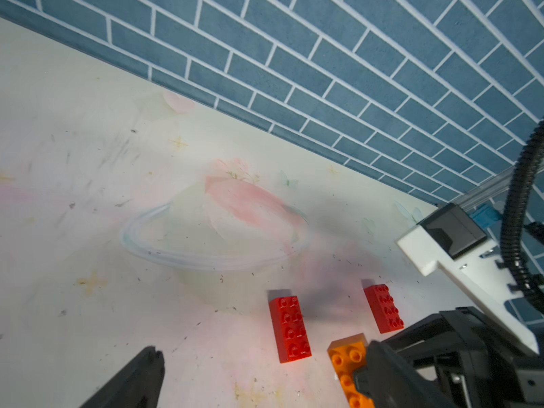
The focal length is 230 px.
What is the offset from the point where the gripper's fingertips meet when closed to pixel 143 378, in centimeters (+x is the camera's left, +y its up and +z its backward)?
(4.0, 0.1, 2.0)

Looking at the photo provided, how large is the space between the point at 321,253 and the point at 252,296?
0.140 meters

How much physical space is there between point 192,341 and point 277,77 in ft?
1.345

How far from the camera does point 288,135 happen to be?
520mm

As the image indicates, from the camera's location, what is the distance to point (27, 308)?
0.574 ft

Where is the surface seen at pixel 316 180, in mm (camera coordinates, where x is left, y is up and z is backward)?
(-86, 42, -463)

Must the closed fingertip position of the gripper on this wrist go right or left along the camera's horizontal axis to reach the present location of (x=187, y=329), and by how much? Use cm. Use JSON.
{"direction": "left", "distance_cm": 8.1}

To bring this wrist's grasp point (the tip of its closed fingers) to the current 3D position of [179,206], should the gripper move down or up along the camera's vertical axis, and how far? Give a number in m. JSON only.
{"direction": "up", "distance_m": 0.052}

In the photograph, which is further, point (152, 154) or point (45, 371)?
point (152, 154)

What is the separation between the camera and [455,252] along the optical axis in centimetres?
14.1

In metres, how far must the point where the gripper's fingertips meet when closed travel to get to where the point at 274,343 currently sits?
0.188

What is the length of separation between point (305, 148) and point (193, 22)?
0.303m

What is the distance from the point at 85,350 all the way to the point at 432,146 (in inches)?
27.13

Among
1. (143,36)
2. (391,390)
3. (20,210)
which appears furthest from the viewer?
(143,36)

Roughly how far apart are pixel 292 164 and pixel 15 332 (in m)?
0.407

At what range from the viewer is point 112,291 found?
8.18 inches

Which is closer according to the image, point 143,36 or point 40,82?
point 40,82

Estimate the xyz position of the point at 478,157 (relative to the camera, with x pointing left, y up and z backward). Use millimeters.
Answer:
(-503, 104, -586)

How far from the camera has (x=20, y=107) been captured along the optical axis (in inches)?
10.44

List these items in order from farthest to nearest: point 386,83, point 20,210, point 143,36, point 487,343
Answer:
point 386,83 > point 143,36 > point 20,210 > point 487,343

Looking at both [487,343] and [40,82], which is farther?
[40,82]

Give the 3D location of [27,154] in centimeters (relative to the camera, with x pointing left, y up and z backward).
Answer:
(26.3, 5.0, -23.9)

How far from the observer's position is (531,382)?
0.377 feet

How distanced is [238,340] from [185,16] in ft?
1.410

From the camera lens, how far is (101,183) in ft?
0.851

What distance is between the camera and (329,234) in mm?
396

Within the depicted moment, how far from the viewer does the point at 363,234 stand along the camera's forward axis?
443 mm
